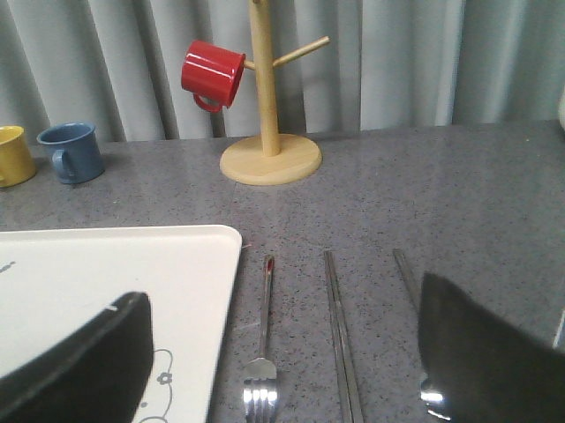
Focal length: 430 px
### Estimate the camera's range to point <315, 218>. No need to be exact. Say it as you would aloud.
Fifty-one centimetres.

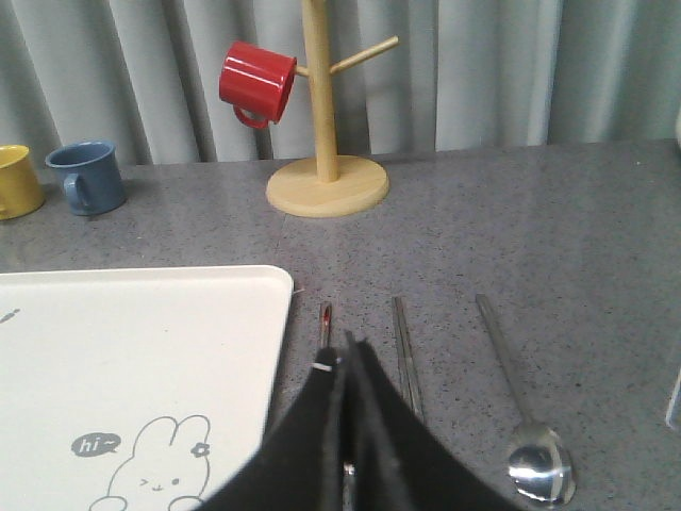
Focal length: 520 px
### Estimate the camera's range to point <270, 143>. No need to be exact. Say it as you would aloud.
Seventy-four centimetres.

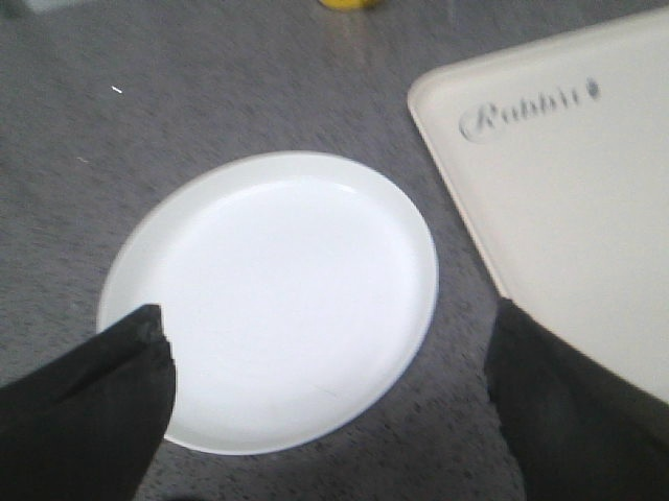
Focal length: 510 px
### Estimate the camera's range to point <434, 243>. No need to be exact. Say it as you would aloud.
Thirty centimetres.

